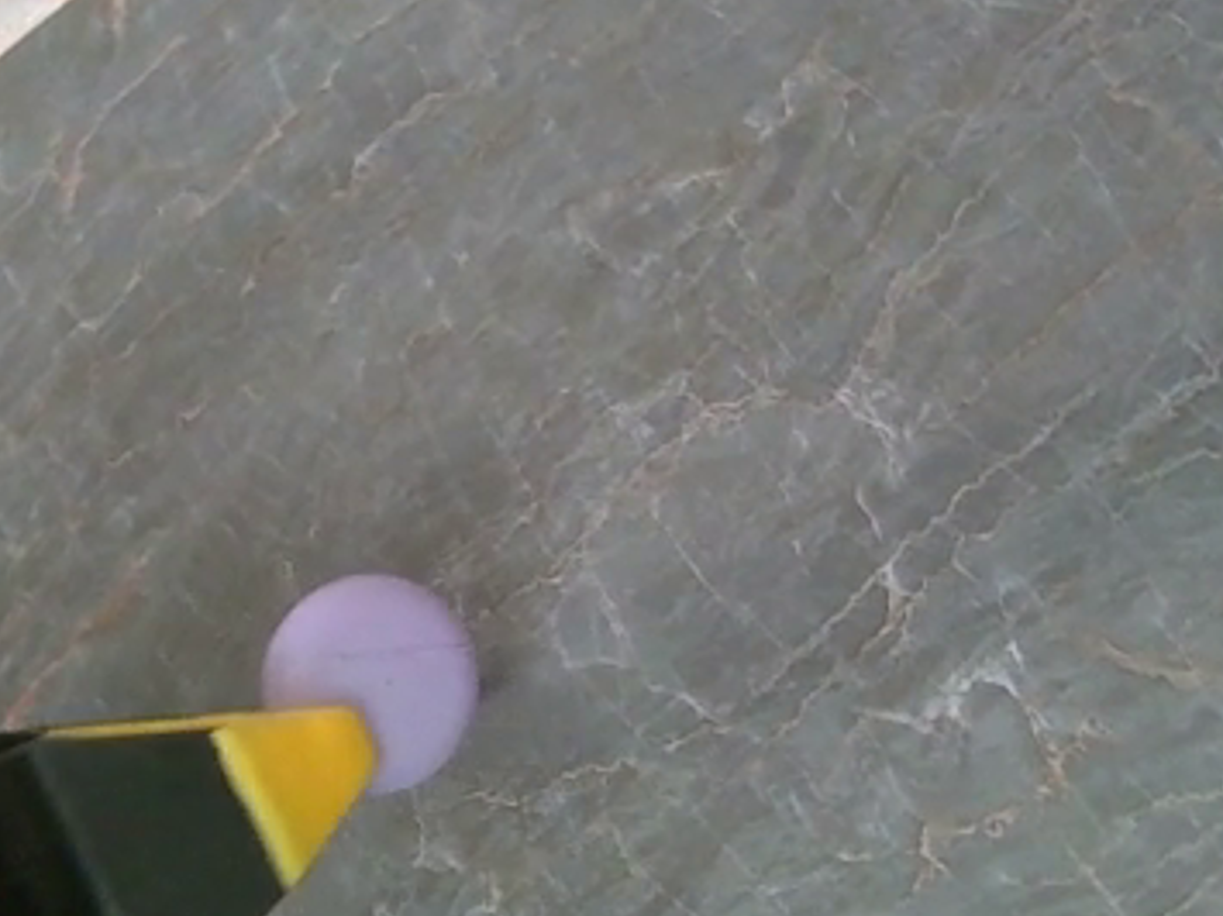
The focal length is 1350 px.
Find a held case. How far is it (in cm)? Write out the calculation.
Position in the image: (373, 666)
Edge pixels: (297, 606), (460, 739)
Size in the image = √((460 − 297)² + (739 − 606)²) = 210 px
Actual size ≈ 4.8 cm
Distance from the camera = focal length × actual size ÷ size in the image = 1350 × 4.8 ÷ 210 = 30.9 cm
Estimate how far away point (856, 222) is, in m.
0.321
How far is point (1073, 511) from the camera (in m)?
0.281
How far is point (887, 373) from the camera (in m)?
0.308
